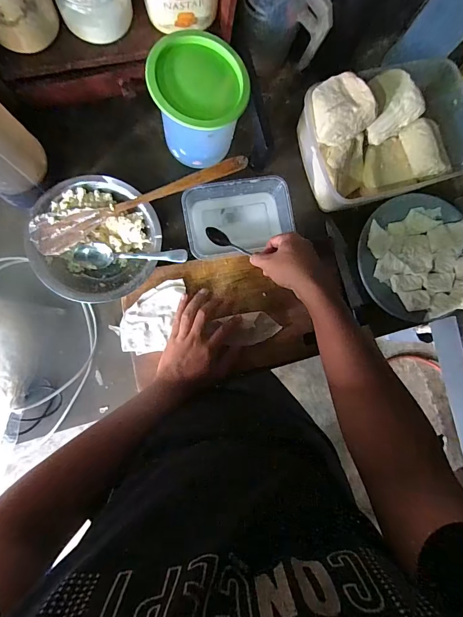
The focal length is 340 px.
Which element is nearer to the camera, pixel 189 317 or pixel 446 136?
pixel 189 317

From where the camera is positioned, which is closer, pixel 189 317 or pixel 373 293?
pixel 189 317

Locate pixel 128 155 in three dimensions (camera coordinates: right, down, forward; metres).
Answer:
(-0.183, -0.273, 0.614)

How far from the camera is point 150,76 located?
1.359 feet

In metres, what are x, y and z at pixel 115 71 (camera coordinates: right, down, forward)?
(-0.166, -0.340, 0.493)

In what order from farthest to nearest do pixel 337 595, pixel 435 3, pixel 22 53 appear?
pixel 435 3 > pixel 22 53 > pixel 337 595

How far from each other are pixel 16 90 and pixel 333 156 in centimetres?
45.7

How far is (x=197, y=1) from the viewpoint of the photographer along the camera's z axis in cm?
41.9

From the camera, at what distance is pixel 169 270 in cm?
54.2

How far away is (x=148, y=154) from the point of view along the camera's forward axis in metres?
0.607

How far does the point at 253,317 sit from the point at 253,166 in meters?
0.261

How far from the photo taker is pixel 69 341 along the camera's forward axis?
0.535 m

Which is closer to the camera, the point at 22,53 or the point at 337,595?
the point at 337,595

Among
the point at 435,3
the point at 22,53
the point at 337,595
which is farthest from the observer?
the point at 435,3

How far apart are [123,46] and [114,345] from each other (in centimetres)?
42.2

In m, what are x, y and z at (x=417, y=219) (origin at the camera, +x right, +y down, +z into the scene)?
(0.327, -0.156, 0.605)

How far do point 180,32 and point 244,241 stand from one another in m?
0.288

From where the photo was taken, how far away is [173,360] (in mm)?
506

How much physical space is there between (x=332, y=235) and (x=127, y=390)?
0.434m

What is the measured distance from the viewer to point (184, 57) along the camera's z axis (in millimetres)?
433

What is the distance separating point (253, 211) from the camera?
0.588 m

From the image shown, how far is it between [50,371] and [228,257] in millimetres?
327

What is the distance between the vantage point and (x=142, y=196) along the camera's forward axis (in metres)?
0.518
